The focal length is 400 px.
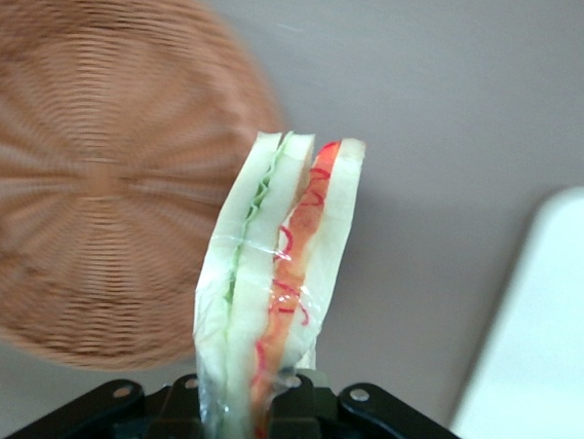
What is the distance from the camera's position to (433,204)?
12.66 inches

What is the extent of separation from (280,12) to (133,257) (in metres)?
0.224

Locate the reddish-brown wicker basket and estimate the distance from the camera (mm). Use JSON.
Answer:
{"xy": [81, 168], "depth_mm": 314}

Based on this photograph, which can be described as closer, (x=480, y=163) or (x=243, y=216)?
(x=243, y=216)

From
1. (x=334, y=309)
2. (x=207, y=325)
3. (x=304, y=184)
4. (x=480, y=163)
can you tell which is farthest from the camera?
(x=334, y=309)

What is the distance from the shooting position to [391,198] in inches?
12.68

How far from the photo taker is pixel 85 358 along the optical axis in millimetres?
307

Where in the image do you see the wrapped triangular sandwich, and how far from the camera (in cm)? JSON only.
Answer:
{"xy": [277, 269], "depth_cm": 11.9}

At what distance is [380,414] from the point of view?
10.0 centimetres

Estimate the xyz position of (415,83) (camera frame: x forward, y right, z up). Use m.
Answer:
(0.301, 0.093, 0.102)

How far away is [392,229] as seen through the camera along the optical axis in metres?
0.328

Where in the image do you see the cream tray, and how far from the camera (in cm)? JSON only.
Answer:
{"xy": [553, 353], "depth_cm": 34.5}

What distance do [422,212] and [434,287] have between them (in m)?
0.067

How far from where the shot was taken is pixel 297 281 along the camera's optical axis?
0.388ft

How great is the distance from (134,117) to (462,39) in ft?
0.821

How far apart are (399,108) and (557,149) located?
126 mm

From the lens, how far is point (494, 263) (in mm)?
331

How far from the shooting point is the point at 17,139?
12.29 inches

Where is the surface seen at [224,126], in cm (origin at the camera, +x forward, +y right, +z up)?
(29.9, -5.1, 6.9)

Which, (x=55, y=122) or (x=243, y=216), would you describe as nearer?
(x=243, y=216)
